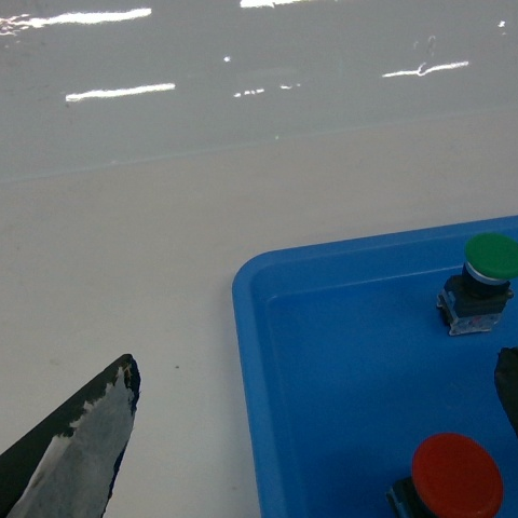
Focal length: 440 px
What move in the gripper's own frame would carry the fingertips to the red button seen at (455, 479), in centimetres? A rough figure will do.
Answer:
right 7, then down 10, then forward 4
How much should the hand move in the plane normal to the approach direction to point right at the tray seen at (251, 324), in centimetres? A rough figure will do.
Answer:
left 3, then down 11
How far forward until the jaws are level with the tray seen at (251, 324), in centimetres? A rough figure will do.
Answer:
16
